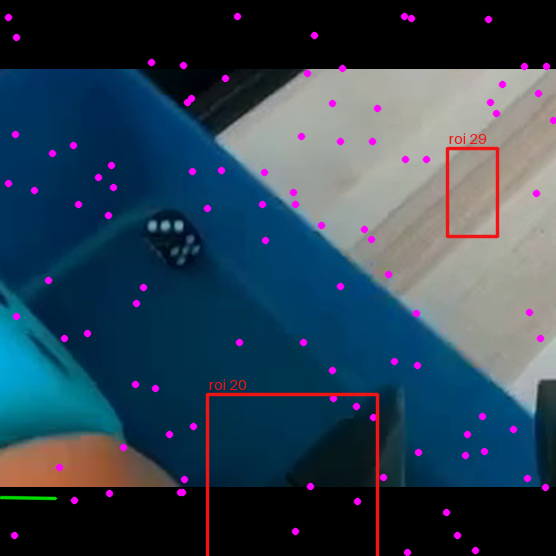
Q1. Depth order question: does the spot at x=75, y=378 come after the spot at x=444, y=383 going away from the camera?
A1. yes

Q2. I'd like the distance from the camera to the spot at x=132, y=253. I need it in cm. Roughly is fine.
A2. around 25 centimeters

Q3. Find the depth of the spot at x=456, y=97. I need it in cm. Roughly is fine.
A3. around 25 centimeters

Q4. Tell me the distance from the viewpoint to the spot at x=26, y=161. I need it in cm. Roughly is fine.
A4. around 22 centimeters

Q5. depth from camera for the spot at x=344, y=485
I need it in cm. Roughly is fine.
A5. around 7 centimeters

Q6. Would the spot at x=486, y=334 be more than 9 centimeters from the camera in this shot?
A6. yes

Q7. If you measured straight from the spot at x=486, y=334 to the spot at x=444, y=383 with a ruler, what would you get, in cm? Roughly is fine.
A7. around 7 centimeters

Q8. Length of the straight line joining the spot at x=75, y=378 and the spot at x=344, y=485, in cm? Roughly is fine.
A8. around 13 centimeters

